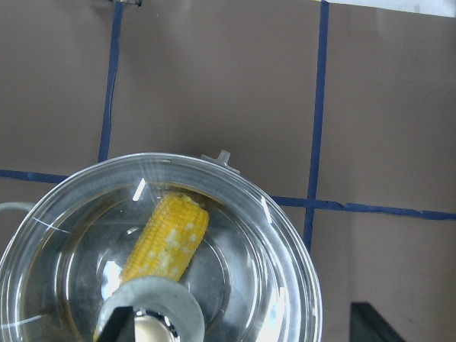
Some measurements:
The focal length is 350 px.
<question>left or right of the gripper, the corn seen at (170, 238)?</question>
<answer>Left.</answer>
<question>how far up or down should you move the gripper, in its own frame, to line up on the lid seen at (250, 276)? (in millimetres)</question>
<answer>Move the gripper 59 millimetres down.</answer>
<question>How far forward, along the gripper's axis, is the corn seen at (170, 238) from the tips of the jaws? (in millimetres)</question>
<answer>146 millimetres.</answer>
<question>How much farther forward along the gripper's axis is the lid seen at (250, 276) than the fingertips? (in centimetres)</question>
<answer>About 19.4 centimetres along the axis.</answer>
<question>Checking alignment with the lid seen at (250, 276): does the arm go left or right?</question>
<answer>From what I can see, right.</answer>
